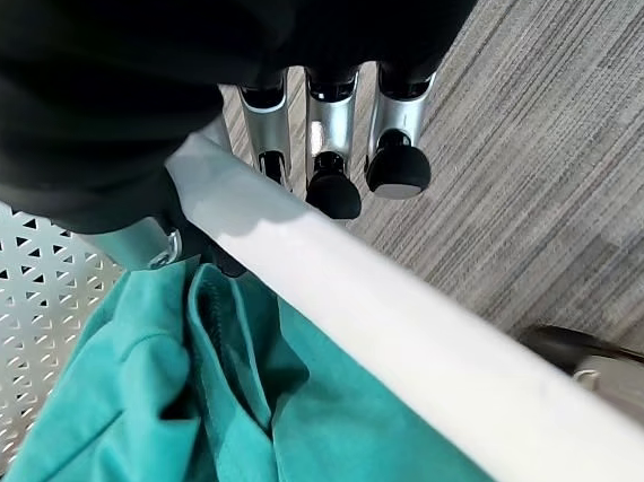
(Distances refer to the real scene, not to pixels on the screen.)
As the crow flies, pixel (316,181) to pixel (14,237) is 6.1 in.
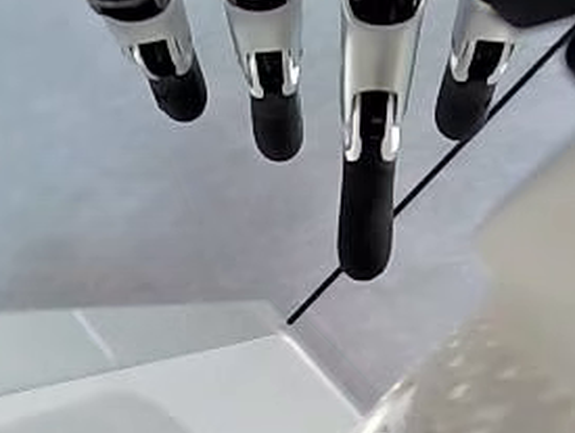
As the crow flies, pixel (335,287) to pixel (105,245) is 7.3 in.
